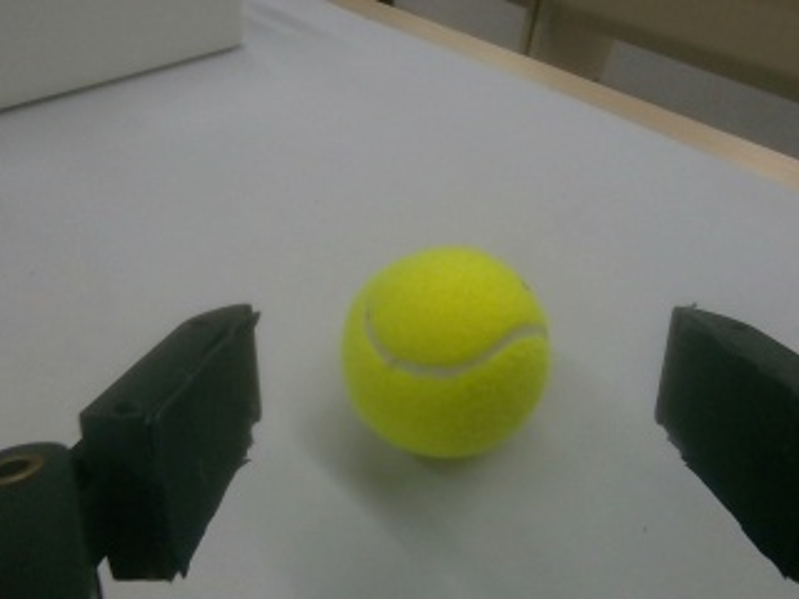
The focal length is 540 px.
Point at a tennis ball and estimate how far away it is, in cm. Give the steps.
Position in the image: (445, 323)
Opposite edges: (445, 248), (445, 455)
Apparent size = 455 - 248 = 207 px
Real size ~ 6.2 cm
Distance from the camera = focal length * real size / apparent size = 540 * 6.2 / 207 = 16.2 cm
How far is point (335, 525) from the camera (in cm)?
17.2
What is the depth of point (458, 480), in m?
0.186
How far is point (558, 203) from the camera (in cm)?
30.7
